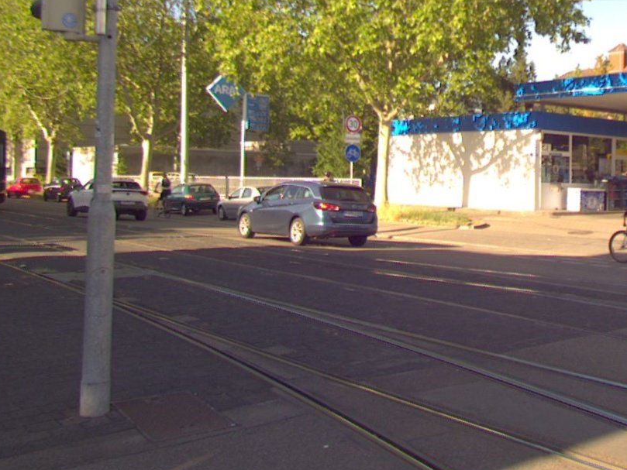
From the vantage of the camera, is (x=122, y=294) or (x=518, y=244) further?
(x=518, y=244)

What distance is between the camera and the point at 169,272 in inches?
512

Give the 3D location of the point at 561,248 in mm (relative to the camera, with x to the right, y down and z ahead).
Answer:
(6195, 386, 18771)

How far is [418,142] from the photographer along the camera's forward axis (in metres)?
34.9

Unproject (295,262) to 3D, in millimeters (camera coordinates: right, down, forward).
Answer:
(-271, 469, 14444)

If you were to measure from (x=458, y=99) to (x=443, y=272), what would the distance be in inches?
2168

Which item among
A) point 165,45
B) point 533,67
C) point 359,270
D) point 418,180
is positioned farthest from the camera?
point 533,67

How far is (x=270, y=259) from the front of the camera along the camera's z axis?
1521cm

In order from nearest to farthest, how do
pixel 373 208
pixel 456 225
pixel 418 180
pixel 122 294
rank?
pixel 122 294
pixel 373 208
pixel 456 225
pixel 418 180

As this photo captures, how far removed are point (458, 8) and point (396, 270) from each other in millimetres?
10879

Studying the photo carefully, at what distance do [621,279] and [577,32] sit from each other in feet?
48.3

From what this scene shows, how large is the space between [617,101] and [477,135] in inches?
235

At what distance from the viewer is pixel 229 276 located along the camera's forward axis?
1225cm

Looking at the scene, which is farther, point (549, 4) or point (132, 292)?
point (549, 4)

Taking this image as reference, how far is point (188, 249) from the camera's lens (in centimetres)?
1719

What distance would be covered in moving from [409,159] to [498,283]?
24.6 m

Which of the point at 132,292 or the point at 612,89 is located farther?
the point at 612,89

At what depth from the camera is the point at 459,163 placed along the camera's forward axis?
107ft

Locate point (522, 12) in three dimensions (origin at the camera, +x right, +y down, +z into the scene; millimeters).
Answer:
(7322, -7602, 25999)

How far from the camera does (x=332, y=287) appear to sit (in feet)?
35.6

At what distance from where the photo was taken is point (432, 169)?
34.1 meters

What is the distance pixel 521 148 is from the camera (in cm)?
2938

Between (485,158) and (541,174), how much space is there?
2762mm
